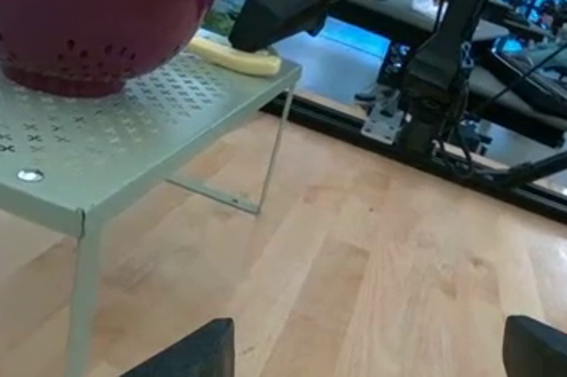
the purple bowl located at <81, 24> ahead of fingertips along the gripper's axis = 0.14 metres.
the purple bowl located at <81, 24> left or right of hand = Left.
